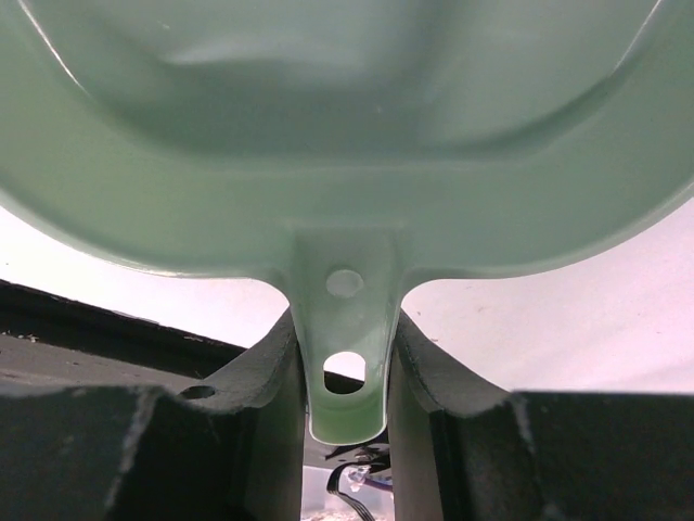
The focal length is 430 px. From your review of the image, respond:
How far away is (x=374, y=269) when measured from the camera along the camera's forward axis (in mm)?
97

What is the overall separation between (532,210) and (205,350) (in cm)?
16.8

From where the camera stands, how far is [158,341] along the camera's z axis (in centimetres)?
20.1

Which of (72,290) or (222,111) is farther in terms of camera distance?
(72,290)

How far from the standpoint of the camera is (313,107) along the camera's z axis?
91 millimetres

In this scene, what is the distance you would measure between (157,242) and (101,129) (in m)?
0.028

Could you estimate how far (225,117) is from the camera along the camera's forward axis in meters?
0.093

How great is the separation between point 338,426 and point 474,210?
0.247ft

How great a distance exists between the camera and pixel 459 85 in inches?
3.45

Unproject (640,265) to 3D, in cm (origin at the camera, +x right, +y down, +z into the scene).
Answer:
(10.0, 0.1, 14.6)

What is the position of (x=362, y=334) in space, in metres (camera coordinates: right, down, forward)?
(0.003, 0.018, 0.107)

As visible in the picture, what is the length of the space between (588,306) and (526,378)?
0.071 meters

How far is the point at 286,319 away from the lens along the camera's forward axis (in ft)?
0.402

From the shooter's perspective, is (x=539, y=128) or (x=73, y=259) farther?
(x=73, y=259)

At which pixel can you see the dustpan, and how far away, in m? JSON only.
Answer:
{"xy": [347, 130], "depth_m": 0.095}

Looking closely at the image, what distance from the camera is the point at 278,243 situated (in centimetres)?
9.7

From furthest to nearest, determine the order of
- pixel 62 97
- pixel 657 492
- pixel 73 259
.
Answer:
pixel 73 259 > pixel 62 97 > pixel 657 492

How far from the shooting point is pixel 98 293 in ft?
0.521
